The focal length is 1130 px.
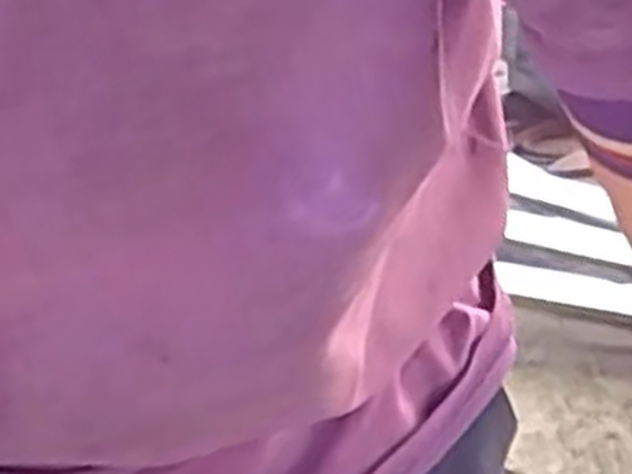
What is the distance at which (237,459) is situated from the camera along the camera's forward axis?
47.4 centimetres

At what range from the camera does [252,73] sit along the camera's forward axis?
9.80 inches

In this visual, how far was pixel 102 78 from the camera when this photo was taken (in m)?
0.237

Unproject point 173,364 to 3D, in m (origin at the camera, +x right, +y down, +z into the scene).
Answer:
(-0.041, 0.037, 0.334)

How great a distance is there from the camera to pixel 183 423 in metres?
0.359

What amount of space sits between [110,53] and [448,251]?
23.7 cm

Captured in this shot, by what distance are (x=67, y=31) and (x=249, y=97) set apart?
0.151 ft

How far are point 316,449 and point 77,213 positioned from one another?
239 mm

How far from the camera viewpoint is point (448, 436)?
20.45 inches

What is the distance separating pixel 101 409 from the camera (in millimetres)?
359

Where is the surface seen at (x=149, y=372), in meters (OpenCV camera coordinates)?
(-0.048, 0.040, 0.340)

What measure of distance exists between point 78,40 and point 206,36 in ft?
0.087

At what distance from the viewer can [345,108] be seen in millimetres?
254

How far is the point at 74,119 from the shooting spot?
0.245 m

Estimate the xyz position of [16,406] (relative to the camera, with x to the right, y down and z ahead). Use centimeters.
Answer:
(-9.5, 5.4, 37.2)

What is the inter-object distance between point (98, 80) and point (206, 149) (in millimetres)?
36

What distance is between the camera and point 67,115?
0.797 ft
